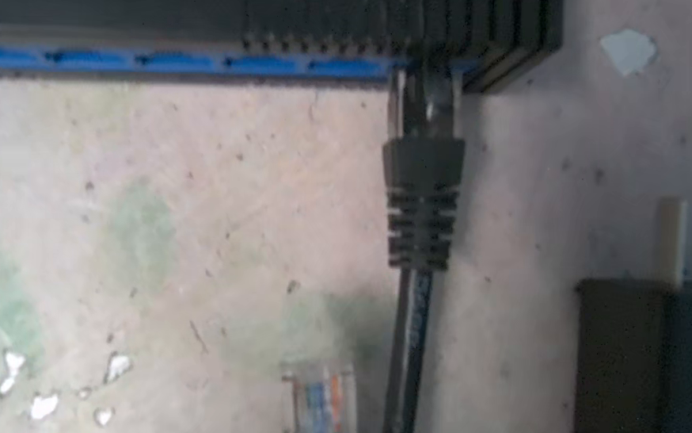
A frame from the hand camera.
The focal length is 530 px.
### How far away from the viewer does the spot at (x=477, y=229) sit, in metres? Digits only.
0.115

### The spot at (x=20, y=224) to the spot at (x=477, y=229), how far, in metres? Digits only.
0.092

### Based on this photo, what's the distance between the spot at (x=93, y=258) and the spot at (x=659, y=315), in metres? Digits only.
0.104

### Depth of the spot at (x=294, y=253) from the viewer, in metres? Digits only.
0.109

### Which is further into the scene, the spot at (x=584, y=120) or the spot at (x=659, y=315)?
spot at (x=584, y=120)

